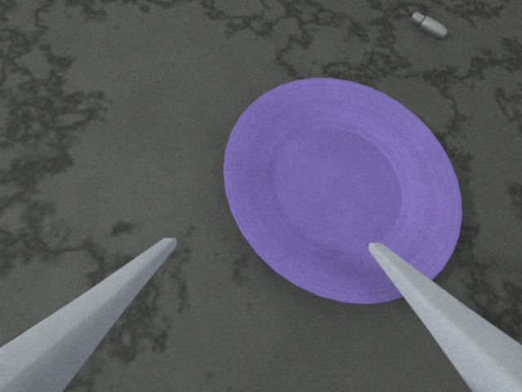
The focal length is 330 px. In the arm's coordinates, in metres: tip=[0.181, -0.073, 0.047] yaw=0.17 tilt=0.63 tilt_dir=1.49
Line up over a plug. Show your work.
Plug: pixel (429, 25)
Going straight down, the gripper lands at: (247, 277)
Offset right in the picture ≈ 0.195 m
Offset up in the picture ≈ 0.295 m
Picture right, in the arm's axes = (cos(yaw), sin(yaw)) = (cos(0.17), sin(0.17)) = (0.986, 0.169)
Picture up, in the arm's axes = (-sin(yaw), cos(yaw)) = (-0.169, 0.986)
Move = offset right · picture right + offset up · picture up = 0.195 · (0.986, 0.169) + 0.295 · (-0.169, 0.986) = (0.142, 0.324) m
New position = tip + move = (0.181, -0.073) + (0.142, 0.324) = (0.323, 0.251) m
Distance to move = √(0.142² + 0.324²) = 0.354 m
Lined up before moving (within 0.02 m)? 0.354 ≥ 0.02, so no
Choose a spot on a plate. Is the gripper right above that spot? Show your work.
Plate: pixel (340, 188)
Going straight down, the gripper lands at: (247, 277)
Offset right in the picture ≈ 0.076 m
Offset up in the picture ≈ 0.079 m
Picture right, in the arm's axes = (cos(yaw), sin(yaw)) = (cos(0.17), sin(0.17)) = (0.986, 0.169)
Picture up, in the arm's axes = (-sin(yaw), cos(yaw)) = (-0.169, 0.986)
Move = offset right · picture right + offset up · picture up = 0.076 · (0.986, 0.169) + 0.079 · (-0.169, 0.986) = (0.062, 0.091) m
New position = tip + move = (0.181, -0.073) + (0.062, 0.091) = (0.243, 0.018) m
Distance to move = √(0.062² + 0.091²) = 0.110 m
Lined up (within 0.02 m)? 0.110 ≥ 0.02, so no
